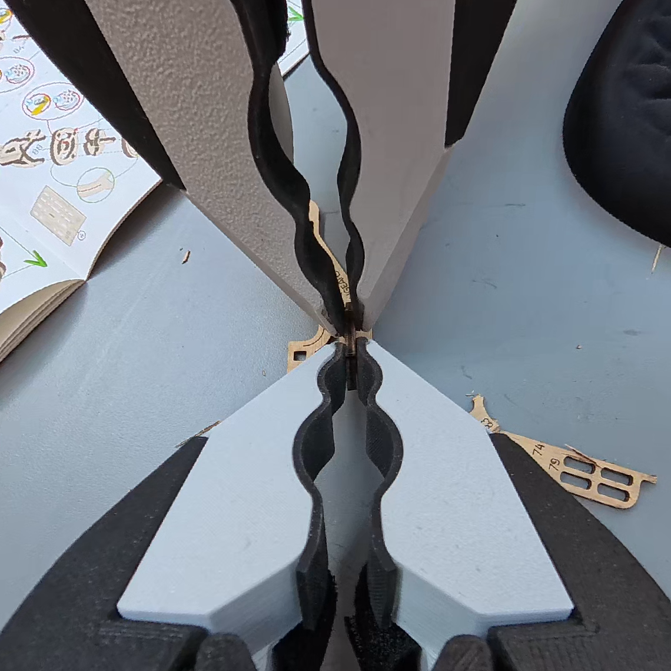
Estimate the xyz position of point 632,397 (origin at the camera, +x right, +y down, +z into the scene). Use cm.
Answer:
(9.6, 2.1, 14.6)

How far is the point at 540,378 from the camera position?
15.2 cm

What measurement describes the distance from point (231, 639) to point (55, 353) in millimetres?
152

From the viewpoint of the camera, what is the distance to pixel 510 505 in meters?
0.076

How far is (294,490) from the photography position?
0.081m

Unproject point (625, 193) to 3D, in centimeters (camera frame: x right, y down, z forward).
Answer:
(9.8, -4.6, 16.3)

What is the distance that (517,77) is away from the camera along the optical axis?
7.74 inches

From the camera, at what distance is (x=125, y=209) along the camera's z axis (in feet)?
0.610

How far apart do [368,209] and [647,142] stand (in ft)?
0.355

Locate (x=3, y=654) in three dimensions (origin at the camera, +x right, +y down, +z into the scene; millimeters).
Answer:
(-42, 41, 58)

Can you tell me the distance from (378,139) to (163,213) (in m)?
0.117

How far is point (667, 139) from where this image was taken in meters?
0.157

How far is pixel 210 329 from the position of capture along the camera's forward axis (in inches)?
6.81

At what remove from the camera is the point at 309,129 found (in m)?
0.199

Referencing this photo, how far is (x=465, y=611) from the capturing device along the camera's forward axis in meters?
0.059
